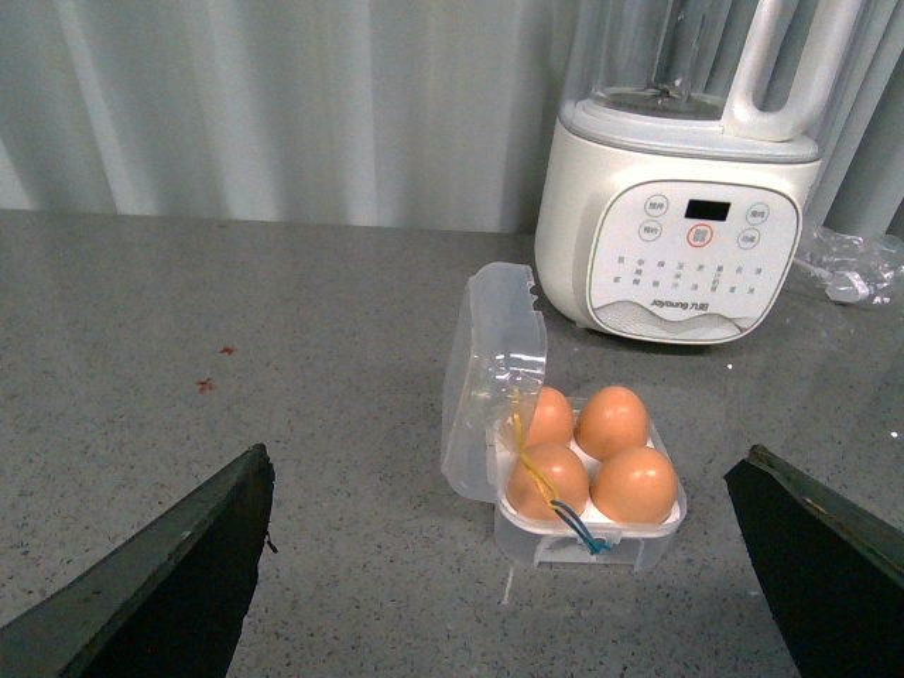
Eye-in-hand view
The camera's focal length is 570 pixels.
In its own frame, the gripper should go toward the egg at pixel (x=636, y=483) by 8.0 centimeters to the right and 12.3 centimeters down.
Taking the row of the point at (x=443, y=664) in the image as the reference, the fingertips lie above it.
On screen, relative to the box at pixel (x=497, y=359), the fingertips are lower.
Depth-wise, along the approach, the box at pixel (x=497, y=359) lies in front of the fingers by 11.3 centimeters.
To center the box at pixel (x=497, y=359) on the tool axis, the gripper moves 1.0 centimeters to the right and 4.6 centimeters down.
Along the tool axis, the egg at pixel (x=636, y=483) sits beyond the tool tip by 12.4 centimeters.
